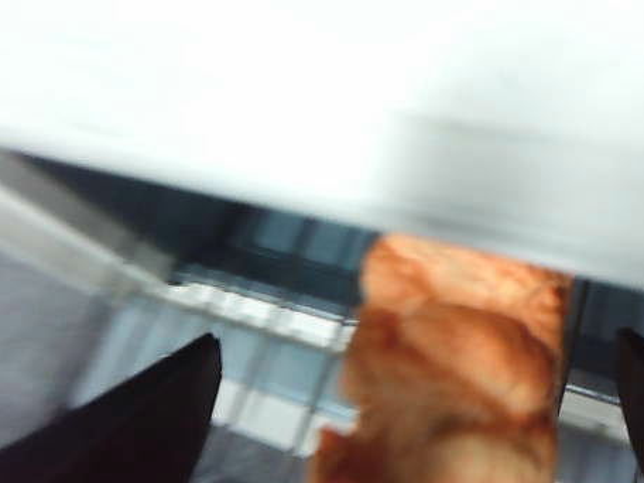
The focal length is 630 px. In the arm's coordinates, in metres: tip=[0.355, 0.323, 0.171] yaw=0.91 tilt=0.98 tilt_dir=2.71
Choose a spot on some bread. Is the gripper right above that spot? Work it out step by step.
Bread: at (449, 415)
Going straight down, the gripper lands at: (421, 352)
Error right in the image: about 0.011 m
Error up in the image: about -0.018 m
Image right, in the arm's axes = (cos(yaw), sin(yaw)) = (cos(0.91), sin(0.91)) = (0.614, 0.790)
Image up, in the arm's axes = (-sin(yaw), cos(yaw)) = (-0.790, 0.614)
Move = error right * image right + error up * image up = 0.011 * (0.614, 0.790) + (-0.018) * (-0.790, 0.614) = (0.021, -0.002) m
New position = tip + move = (0.355, 0.323) + (0.021, -0.002) = (0.376, 0.321) m
Length of the move = sqrt(0.021^2 + (-0.002)^2) = 0.021 m
Lined up (within 0.02 m)? 0.021 >= 0.02, so no
